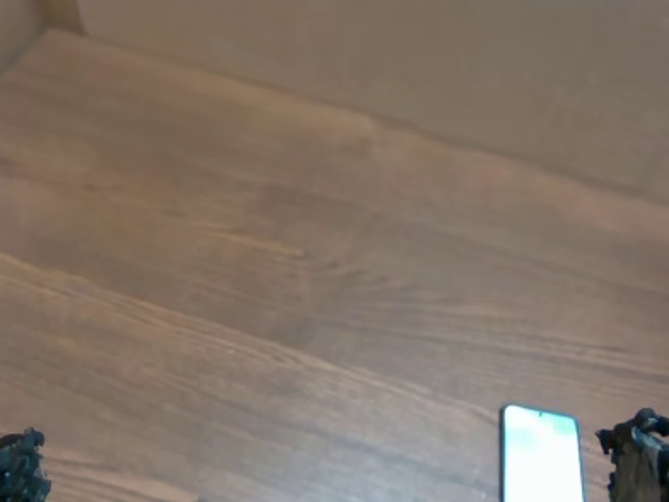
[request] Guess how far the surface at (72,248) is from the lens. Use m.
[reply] approximately 0.591 m
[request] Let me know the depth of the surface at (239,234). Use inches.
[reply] approximately 25.0 in
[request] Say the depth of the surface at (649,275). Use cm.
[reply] approximately 68.9 cm
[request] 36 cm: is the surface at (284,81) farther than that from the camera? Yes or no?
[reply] yes
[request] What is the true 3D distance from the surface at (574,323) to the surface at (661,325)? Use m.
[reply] approximately 0.108 m
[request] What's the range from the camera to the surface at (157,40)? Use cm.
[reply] approximately 78.0 cm
